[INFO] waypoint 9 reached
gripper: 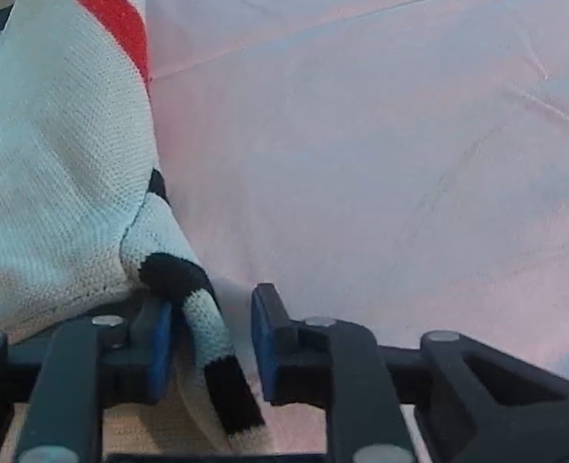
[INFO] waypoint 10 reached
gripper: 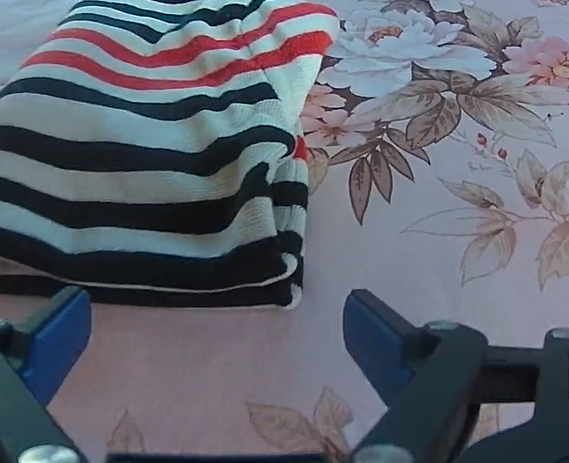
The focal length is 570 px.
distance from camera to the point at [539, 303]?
Roughly 26.4 cm

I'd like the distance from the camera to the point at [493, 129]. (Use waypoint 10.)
Roughly 35.1 cm

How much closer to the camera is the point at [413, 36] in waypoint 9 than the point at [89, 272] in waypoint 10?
4.2 cm

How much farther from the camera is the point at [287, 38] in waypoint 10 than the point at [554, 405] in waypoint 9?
26.7 cm

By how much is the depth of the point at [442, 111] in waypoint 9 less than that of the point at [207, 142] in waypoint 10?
9.0 cm

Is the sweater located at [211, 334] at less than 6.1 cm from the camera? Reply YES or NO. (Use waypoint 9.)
NO

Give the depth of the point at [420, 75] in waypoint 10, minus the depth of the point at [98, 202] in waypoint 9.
23.6 cm

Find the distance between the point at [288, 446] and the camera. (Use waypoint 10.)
Roughly 23.0 cm

